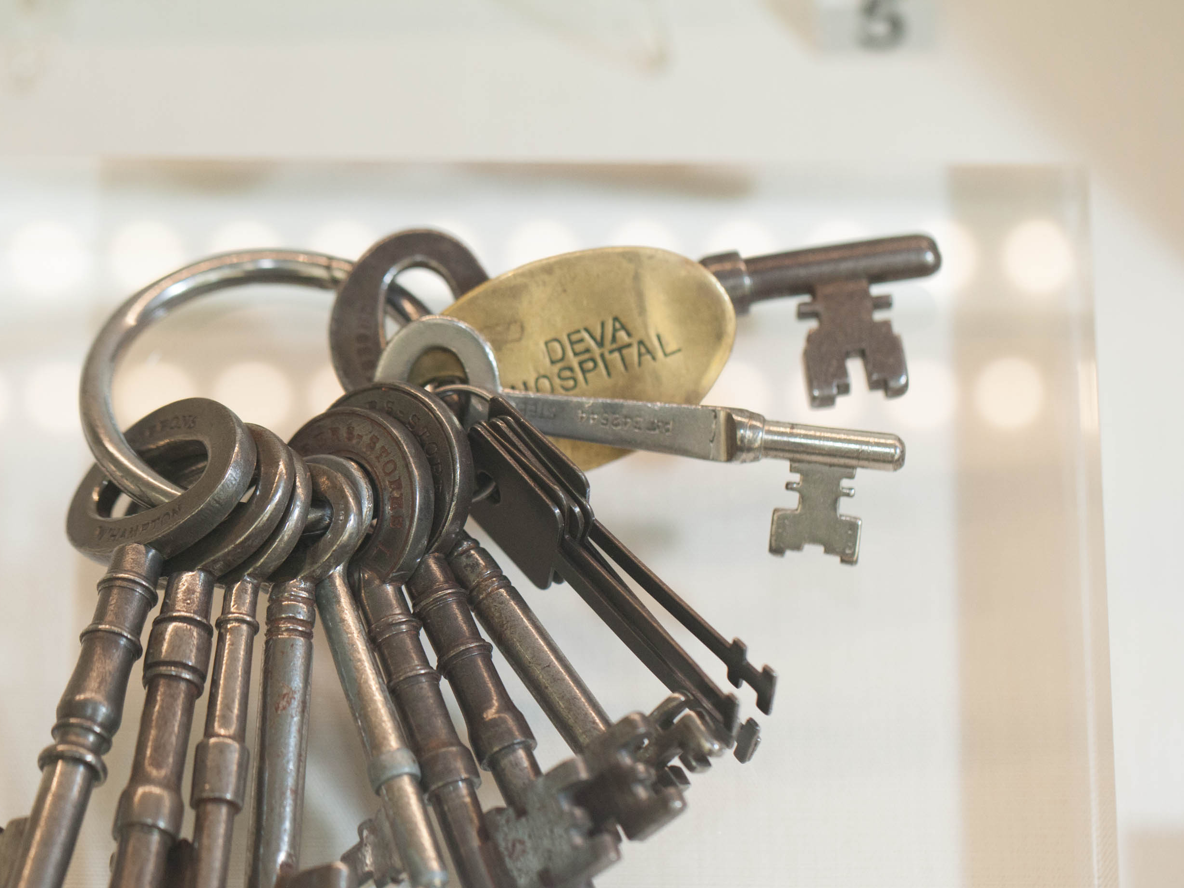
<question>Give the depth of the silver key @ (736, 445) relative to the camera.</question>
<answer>Maybe 28.6 cm.</answer>
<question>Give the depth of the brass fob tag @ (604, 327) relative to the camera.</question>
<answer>Maybe 30.2 cm.</answer>
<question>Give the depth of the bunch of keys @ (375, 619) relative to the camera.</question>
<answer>Maybe 27.6 cm.</answer>
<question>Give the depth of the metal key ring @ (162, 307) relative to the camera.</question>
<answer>Maybe 31.2 cm.</answer>
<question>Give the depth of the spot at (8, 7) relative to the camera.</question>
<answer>Maybe 34.8 cm.</answer>
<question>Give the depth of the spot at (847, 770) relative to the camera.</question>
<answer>Maybe 30.4 cm.</answer>
